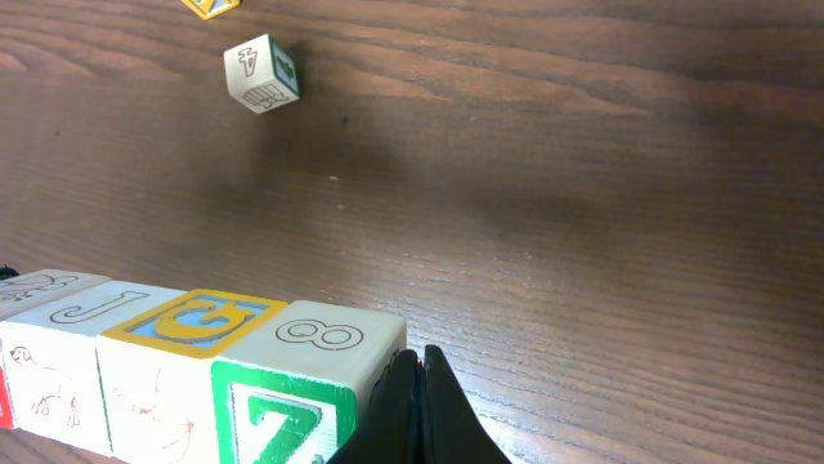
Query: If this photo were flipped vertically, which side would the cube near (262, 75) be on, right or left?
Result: Left.
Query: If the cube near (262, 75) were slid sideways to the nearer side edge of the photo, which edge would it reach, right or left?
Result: Left.
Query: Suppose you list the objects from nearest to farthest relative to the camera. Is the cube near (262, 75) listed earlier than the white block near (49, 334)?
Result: No.
